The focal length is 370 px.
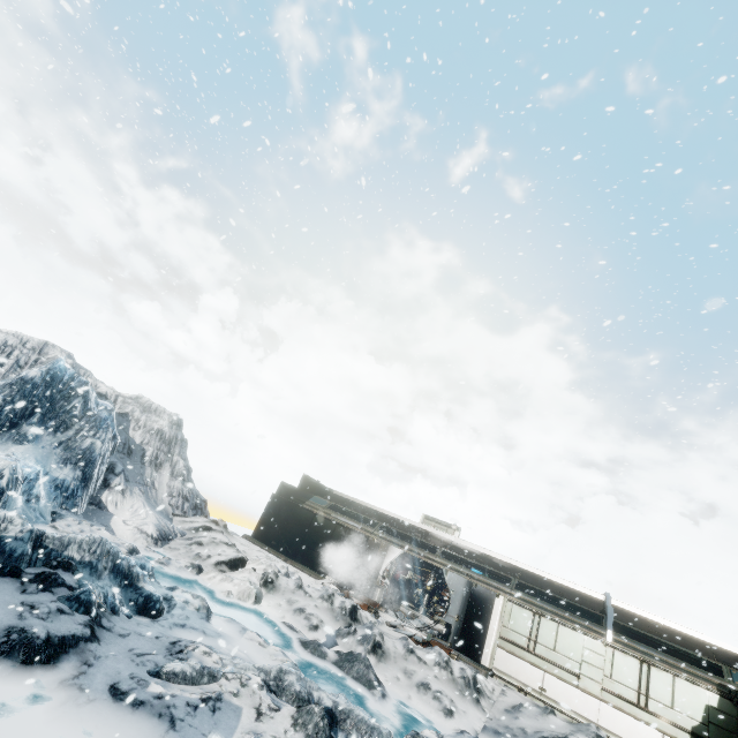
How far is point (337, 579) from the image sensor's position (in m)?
19.0

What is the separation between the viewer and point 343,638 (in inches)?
515

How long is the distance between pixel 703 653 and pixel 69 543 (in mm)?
21786

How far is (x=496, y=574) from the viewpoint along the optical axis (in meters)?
21.2

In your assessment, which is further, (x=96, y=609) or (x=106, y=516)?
(x=106, y=516)

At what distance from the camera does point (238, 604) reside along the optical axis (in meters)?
13.0

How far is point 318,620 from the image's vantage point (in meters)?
13.4

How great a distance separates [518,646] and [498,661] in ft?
3.25

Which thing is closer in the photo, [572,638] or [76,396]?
[572,638]

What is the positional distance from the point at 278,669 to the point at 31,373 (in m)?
16.5

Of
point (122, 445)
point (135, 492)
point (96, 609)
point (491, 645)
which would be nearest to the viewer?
point (96, 609)

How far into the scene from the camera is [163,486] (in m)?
20.0

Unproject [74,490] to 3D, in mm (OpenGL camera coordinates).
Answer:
(-11521, -4757, -14430)

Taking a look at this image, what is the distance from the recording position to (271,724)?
640 cm

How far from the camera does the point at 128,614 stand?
812 centimetres

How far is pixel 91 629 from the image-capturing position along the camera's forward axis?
6.72 meters

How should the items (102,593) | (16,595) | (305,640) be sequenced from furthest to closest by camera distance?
(305,640) → (102,593) → (16,595)

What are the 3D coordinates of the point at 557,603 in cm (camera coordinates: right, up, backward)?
(1034, -1287, -2023)

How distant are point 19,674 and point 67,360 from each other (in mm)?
19366

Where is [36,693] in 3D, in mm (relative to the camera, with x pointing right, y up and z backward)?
(-4705, -4591, -5219)

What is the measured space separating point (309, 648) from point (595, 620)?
54.1ft

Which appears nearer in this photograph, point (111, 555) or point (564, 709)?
point (111, 555)

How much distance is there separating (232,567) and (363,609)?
6013mm
